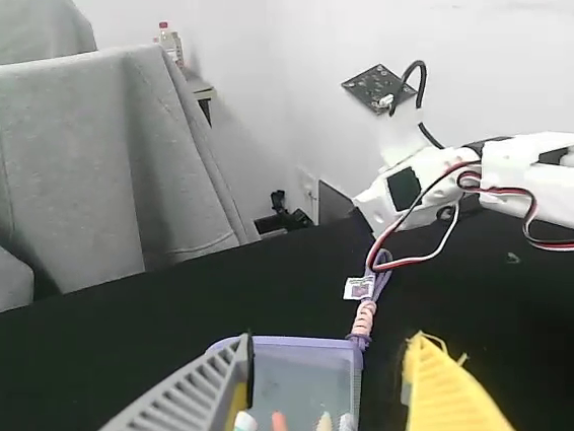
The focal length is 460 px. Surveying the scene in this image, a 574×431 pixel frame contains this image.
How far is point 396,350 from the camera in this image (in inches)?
15.43

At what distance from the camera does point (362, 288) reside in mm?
461

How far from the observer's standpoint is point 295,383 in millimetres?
374

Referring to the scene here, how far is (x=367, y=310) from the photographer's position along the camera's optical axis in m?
0.426

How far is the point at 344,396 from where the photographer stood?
0.361 metres

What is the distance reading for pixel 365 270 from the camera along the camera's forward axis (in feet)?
1.601

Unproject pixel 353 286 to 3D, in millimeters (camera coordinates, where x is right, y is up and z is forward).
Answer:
(67, -72, 467)

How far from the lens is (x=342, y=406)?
1.163ft

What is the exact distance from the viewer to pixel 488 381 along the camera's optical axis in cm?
35.7

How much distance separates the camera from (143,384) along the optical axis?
37.9 centimetres
